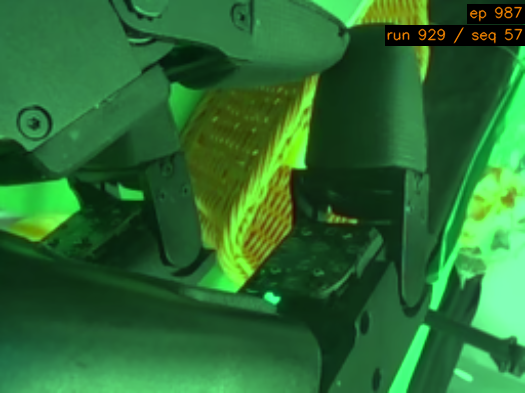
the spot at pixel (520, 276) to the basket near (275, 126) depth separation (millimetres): 1521
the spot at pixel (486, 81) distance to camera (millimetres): 1034
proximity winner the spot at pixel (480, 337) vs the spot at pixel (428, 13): spot at pixel (480, 337)
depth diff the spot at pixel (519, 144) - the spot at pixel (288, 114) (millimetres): 670
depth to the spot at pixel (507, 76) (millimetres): 1033
